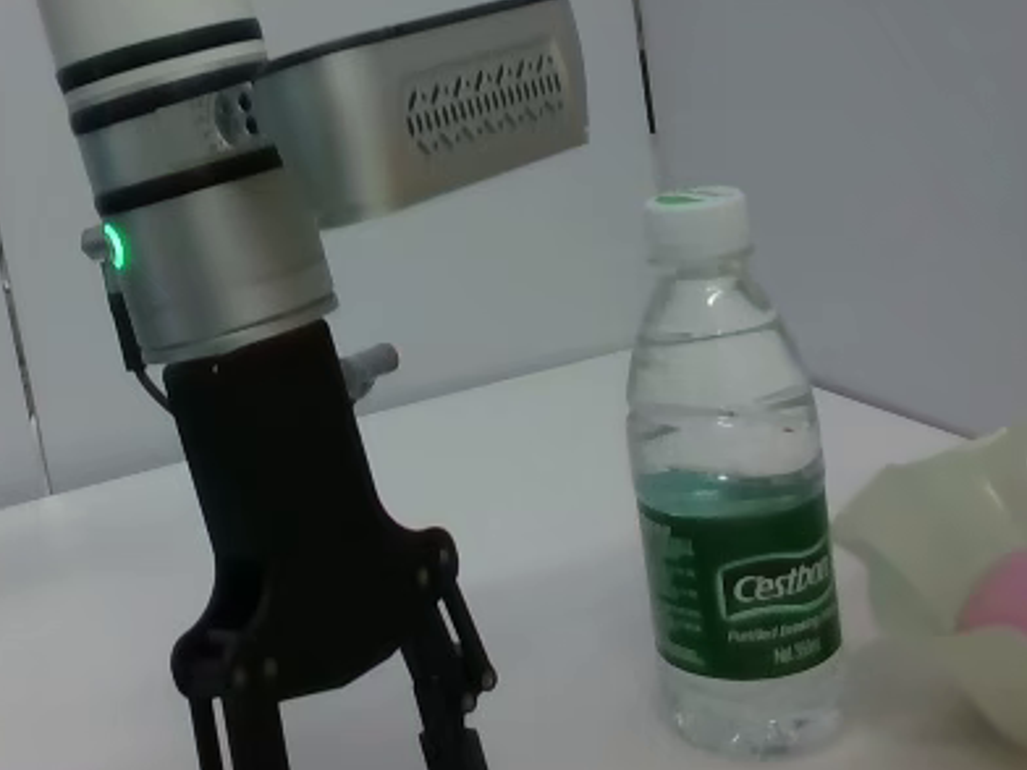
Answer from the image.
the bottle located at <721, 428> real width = 5.9 cm
